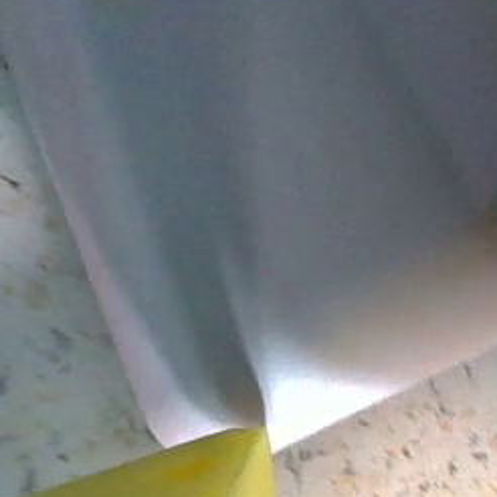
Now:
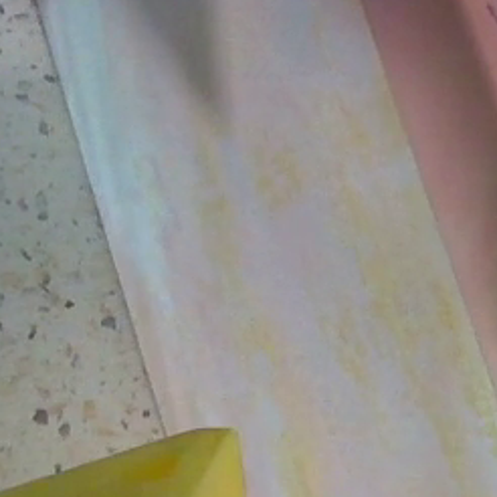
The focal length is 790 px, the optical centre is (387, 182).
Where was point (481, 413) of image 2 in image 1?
moved
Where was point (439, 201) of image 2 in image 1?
moved
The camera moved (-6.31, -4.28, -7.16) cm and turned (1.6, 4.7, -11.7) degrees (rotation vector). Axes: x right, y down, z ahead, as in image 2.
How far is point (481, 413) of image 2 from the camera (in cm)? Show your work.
In image 1: it moved, so can't triangulate
Depth ≈ 10.3 cm
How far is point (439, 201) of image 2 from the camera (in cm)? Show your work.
In image 1: it moved, so can't triangulate
Depth ≈ 9.9 cm
